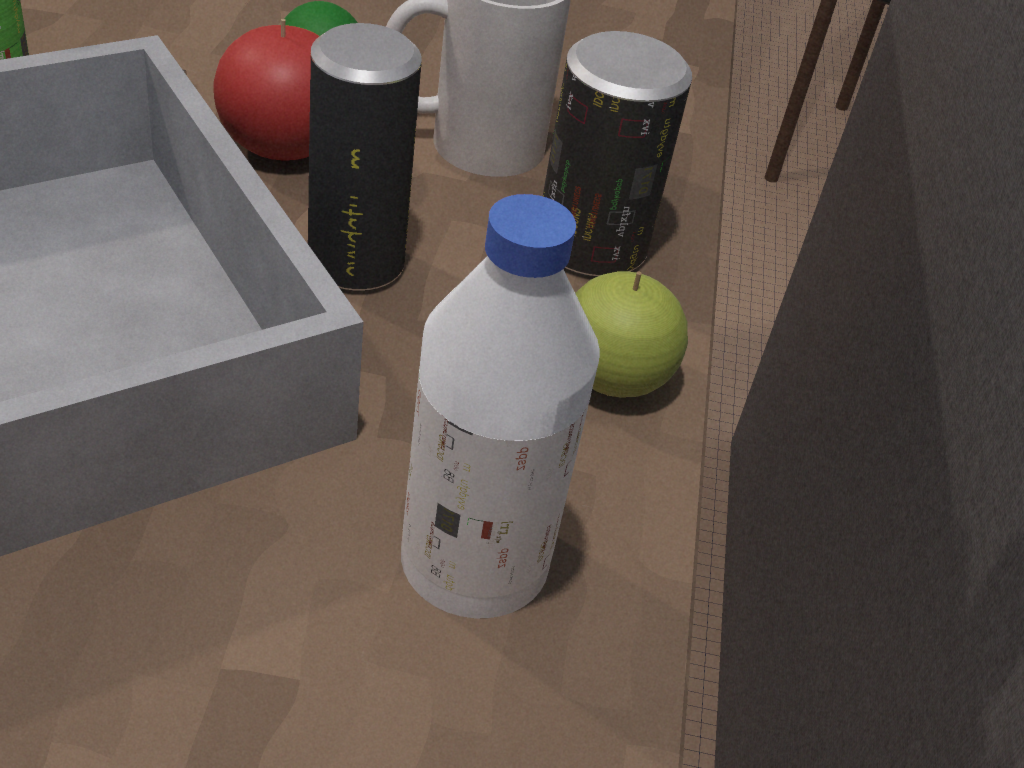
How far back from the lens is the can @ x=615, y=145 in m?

~0.640 metres

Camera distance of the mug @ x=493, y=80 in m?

~0.718 metres

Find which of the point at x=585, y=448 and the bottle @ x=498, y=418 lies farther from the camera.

the point at x=585, y=448

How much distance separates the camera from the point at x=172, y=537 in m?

~0.537 metres

